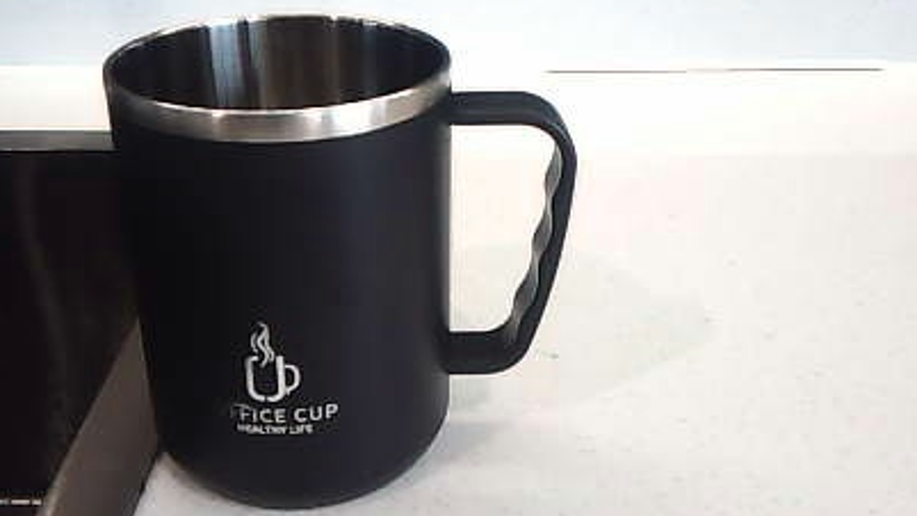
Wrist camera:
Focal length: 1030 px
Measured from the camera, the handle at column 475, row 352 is 0.282 m away.
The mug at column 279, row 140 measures 0.108 m across.
